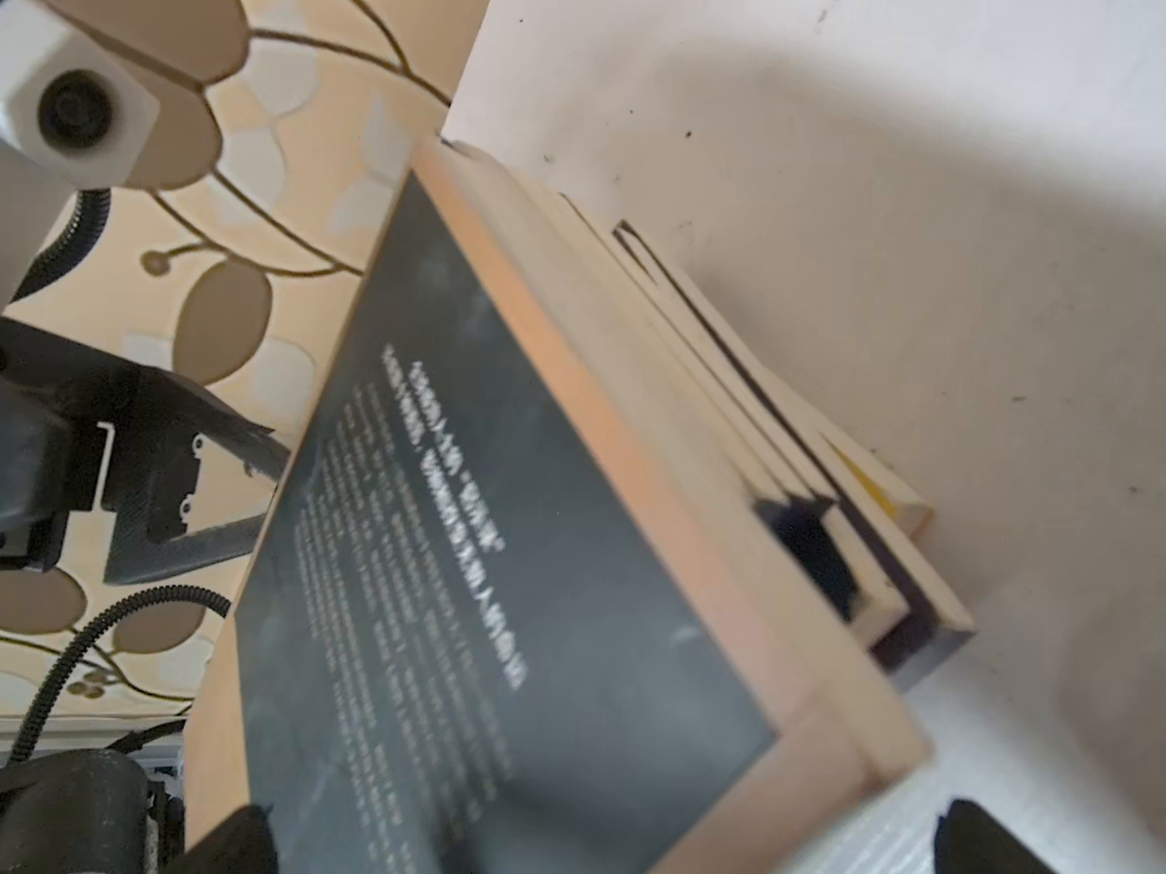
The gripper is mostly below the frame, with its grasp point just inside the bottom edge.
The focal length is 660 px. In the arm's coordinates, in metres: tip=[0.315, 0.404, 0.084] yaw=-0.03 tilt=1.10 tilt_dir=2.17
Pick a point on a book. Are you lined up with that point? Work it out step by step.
Book: at (551, 701)
Spot straight below the gripper: (594, 846)
Error right in the picture ≈ 0.006 m (as if seen from straight overhead; perspective puts the point's pixel left of the landing spot)
Error up in the picture ≈ 0.018 m
Picture right, in the arm's axes = (cos(yaw), sin(yaw)) = (cos(-0.03), sin(-0.03)) = (1.000, -0.030)
Picture up, in the arm's axes = (-sin(yaw), cos(yaw)) = (0.030, 1.000)
Move = error right × picture right + error up × picture up = 0.006 × (1.000, -0.030) + 0.018 × (0.030, 1.000) = (0.007, 0.018) m
Target = tip + move = (0.315, 0.404) + (0.007, 0.018) = (0.322, 0.422) m
Length of the move = √(0.007² + 0.018²) = 0.019 m
Lined up (within 0.02 m)? 0.019 < 0.02, so yes
